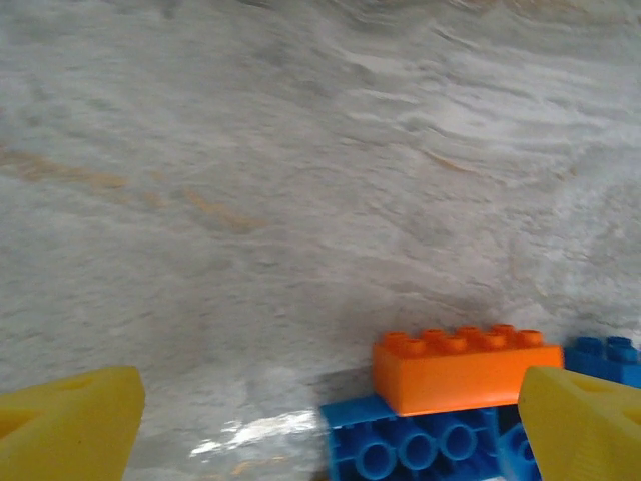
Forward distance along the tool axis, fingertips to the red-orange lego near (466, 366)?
3.7 cm
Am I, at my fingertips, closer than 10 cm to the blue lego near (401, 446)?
yes
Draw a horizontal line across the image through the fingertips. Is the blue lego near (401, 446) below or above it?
below
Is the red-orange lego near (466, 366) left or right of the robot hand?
right
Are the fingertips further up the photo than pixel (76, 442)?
yes
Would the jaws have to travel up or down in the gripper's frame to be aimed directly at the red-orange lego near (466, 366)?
down
